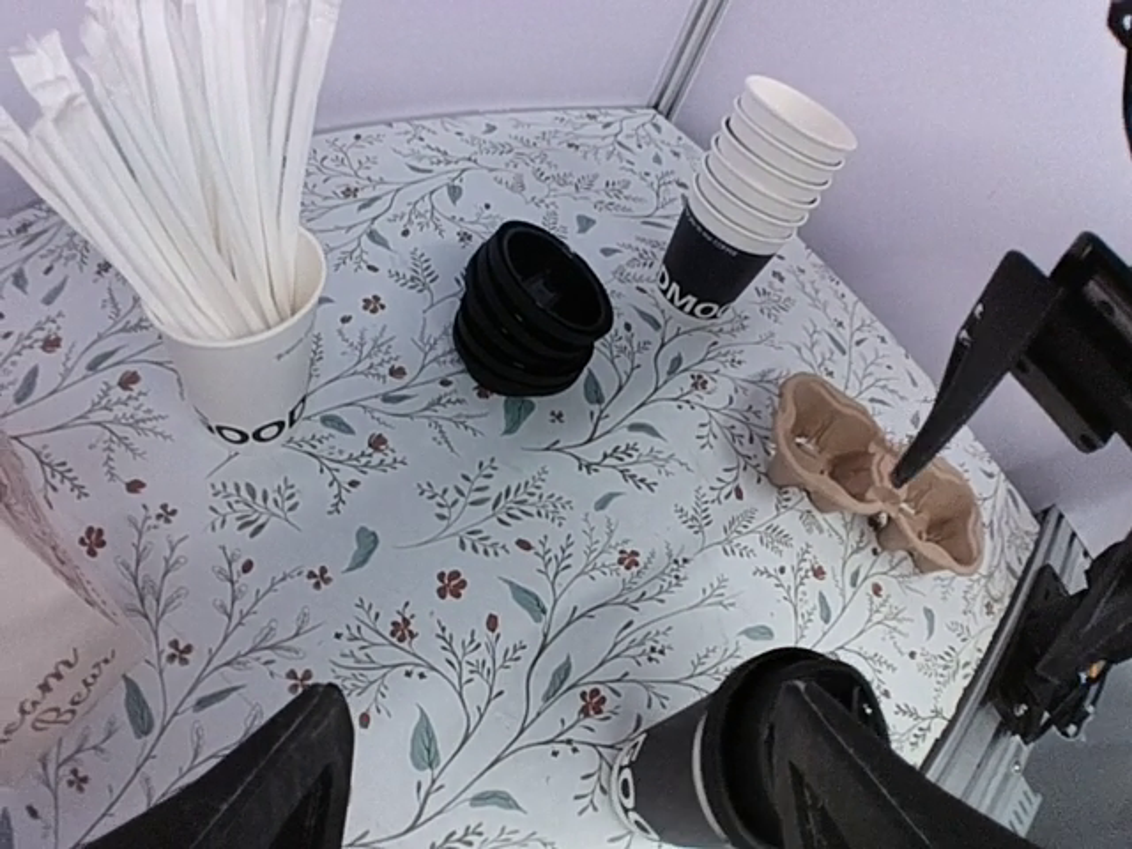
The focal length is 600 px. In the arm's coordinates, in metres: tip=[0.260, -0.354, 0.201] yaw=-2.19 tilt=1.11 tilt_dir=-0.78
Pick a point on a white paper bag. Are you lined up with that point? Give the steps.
White paper bag: at (68, 644)
Going straight down, the gripper lands at: (428, 766)
Gap right in the image ~ -0.155 m
Gap up in the image ~ 0.014 m
Image right, in the arm's axes = (cos(yaw), sin(yaw)) = (cos(-2.19), sin(-2.19)) = (-0.580, -0.814)
Image up, in the arm's axes = (-sin(yaw), cos(yaw)) = (0.814, -0.580)
Move = gap right * image right + gap up * image up = -0.155 * (-0.580, -0.814) + 0.014 * (0.814, -0.580) = (0.101, 0.118) m
Target = tip + move = (0.260, -0.354) + (0.101, 0.118) = (0.361, -0.236) m
Distance to move = sqrt(0.101**2 + 0.118**2) = 0.155 m
Lined up (within 0.02 m)? 0.155 >= 0.02, so no
